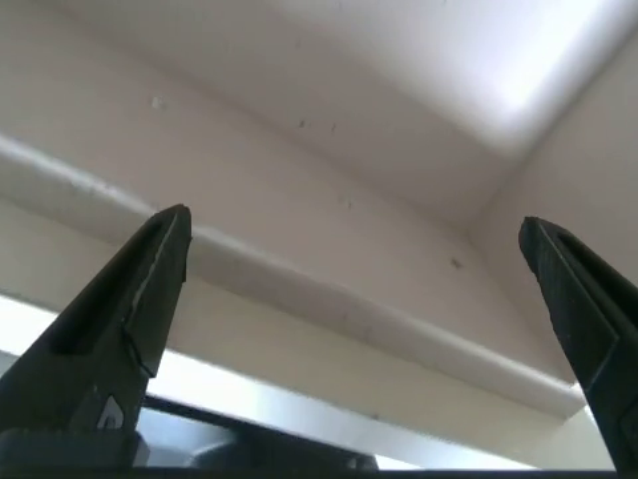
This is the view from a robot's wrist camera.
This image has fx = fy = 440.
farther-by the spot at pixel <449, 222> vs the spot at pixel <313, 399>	15.1 centimeters
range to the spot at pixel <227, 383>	12.4 centimeters
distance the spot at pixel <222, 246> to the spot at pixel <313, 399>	5.4 centimeters
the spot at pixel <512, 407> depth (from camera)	17.4 centimeters
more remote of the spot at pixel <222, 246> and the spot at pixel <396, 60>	The spot at pixel <396, 60>
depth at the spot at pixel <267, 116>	24.7 centimeters
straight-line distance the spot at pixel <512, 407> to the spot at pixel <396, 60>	18.7 centimeters
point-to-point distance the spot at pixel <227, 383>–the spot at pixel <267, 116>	16.5 centimeters
